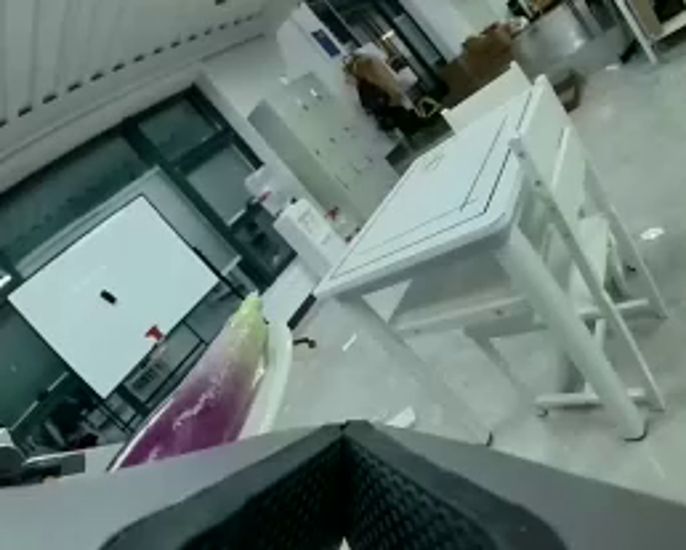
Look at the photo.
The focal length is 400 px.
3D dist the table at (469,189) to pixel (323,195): 2.85 meters
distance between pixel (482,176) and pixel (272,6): 3.89 meters
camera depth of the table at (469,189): 0.75 meters
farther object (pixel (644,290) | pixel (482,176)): pixel (644,290)
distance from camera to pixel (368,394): 1.79 meters
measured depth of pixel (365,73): 3.96 meters
